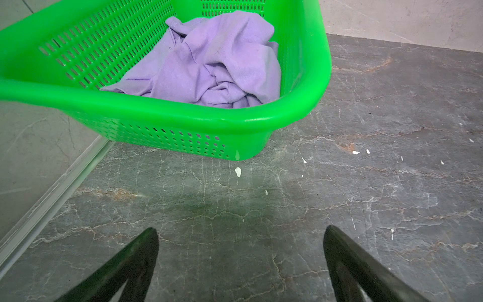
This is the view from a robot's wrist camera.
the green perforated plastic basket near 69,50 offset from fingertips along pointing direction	5.3 in.
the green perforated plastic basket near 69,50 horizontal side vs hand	Left.
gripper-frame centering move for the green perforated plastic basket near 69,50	Left 6.8 in, up 3.5 in.
